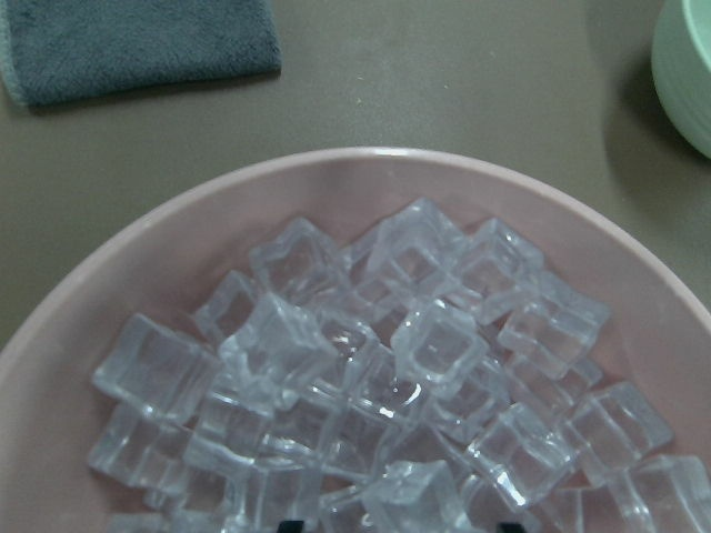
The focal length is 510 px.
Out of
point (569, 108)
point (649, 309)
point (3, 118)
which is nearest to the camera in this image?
point (649, 309)

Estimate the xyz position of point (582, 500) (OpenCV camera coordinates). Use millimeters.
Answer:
(71, 74, 162)

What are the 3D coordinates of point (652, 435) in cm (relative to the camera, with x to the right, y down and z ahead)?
(9.1, 5.3, 15.8)

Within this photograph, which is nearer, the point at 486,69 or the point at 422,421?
the point at 422,421

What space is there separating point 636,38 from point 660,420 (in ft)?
0.750

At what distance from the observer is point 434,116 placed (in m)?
0.259

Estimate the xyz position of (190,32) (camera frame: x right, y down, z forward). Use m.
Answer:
(-0.079, -0.110, 0.243)

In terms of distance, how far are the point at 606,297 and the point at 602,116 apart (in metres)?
0.156

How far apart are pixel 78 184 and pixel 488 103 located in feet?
0.657

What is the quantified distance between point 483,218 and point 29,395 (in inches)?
4.96

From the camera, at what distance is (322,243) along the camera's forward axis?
0.156 meters

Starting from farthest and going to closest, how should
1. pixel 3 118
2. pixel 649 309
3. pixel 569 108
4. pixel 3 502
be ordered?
pixel 569 108 → pixel 3 118 → pixel 649 309 → pixel 3 502

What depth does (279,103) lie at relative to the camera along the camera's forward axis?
0.250 meters

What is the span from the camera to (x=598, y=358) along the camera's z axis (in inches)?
6.60

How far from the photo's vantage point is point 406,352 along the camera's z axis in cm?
15.8

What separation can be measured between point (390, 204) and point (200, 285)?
0.060m

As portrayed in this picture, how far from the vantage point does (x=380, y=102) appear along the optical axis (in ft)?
0.844

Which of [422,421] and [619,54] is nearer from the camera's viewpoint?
[422,421]

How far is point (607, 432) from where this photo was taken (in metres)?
0.162

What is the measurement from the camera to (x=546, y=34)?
0.924 feet

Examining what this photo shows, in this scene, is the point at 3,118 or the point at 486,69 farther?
the point at 486,69

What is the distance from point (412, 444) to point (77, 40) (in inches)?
8.93

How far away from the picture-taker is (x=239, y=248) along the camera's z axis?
0.148 meters
